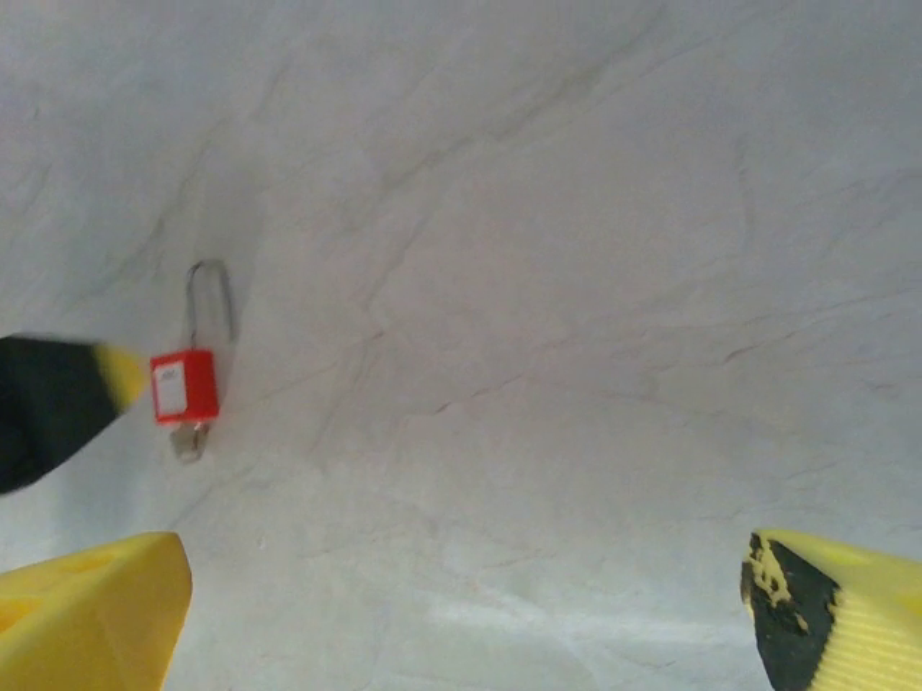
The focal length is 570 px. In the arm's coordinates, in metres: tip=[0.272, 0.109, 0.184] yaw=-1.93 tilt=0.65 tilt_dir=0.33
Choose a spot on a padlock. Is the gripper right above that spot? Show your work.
Padlock: pixel (183, 383)
Spot straight below the gripper: (635, 436)
Gap right in the image ≈ -0.270 m
Gap up in the image ≈ 0.023 m
Image right, in the arm's axes = (cos(yaw), sin(yaw)) = (cos(-1.93), sin(-1.93)) = (-0.352, -0.936)
Image up, in the arm's axes = (-sin(yaw), cos(yaw)) = (0.936, -0.352)
Move = gap right * image right + gap up * image up = -0.270 * (-0.352, -0.936) + 0.023 * (0.936, -0.352) = (0.117, 0.245) m
Target = tip + move = (0.272, 0.109) + (0.117, 0.245) = (0.389, 0.354) m
Distance to move = sqrt(0.117^2 + 0.245^2) = 0.272 m
Lined up (within 0.02 m)? 0.272 >= 0.02, so no
